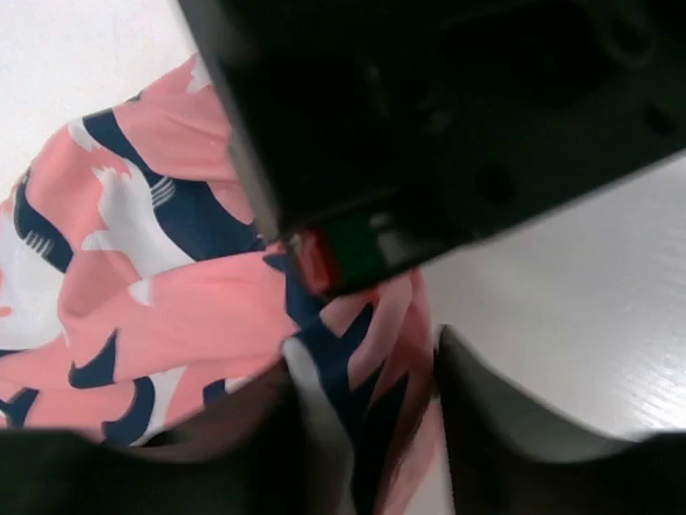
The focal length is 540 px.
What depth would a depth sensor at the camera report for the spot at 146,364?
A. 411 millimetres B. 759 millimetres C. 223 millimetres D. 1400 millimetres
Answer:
C.
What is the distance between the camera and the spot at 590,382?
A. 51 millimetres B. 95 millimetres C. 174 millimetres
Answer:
C.
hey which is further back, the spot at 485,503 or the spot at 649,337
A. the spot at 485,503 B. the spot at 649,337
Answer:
B.
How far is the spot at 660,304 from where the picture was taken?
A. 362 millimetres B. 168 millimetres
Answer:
B.
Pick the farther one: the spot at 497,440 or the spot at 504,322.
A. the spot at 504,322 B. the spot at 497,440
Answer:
A.
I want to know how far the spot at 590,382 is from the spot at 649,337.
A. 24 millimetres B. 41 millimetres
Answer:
A.
